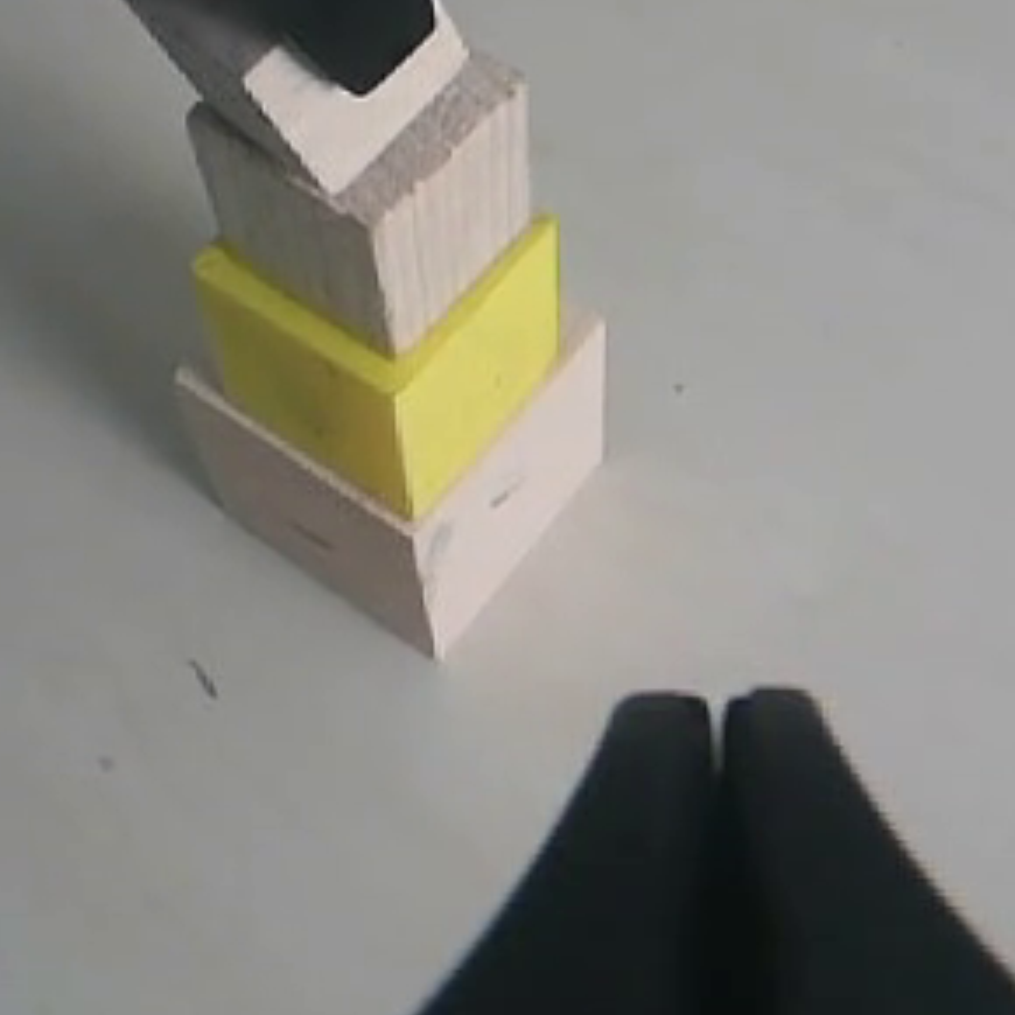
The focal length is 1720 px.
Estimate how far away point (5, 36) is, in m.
0.607
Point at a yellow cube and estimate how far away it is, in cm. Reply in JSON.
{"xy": [400, 425], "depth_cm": 38.3}
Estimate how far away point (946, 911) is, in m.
0.088
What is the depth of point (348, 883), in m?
0.456
